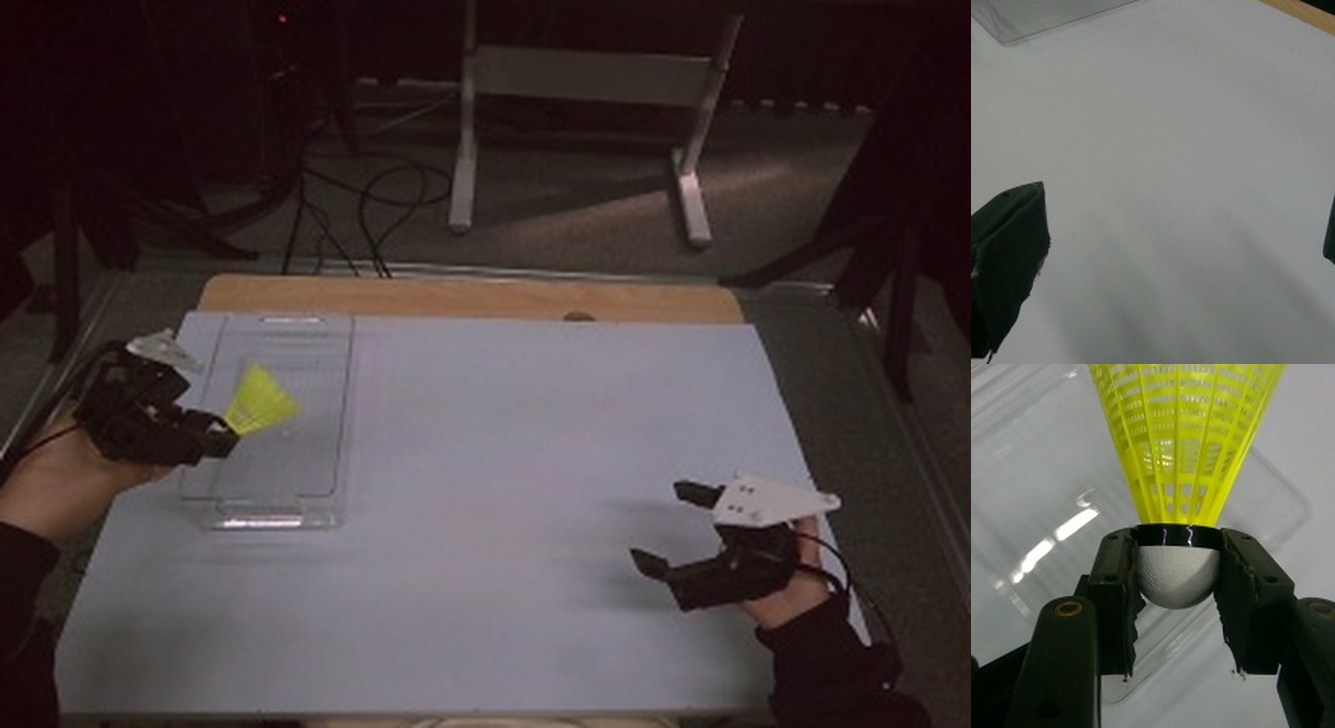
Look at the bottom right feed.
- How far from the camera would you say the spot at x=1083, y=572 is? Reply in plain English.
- In camera coordinates, the spot at x=1083, y=572 has a depth of 249 mm.
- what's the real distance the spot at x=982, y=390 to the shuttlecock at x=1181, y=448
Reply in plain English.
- The segment joining the spot at x=982, y=390 and the shuttlecock at x=1181, y=448 has a length of 266 mm.
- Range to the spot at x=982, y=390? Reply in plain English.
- In camera coordinates, the spot at x=982, y=390 has a depth of 280 mm.
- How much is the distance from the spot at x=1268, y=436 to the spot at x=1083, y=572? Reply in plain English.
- Taking depth into account, the spot at x=1268, y=436 and the spot at x=1083, y=572 are 193 mm apart.
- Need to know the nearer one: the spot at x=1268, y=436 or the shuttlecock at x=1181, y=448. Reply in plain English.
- When the spot at x=1268, y=436 and the shuttlecock at x=1181, y=448 are compared by distance to the camera, the closer is the shuttlecock at x=1181, y=448.
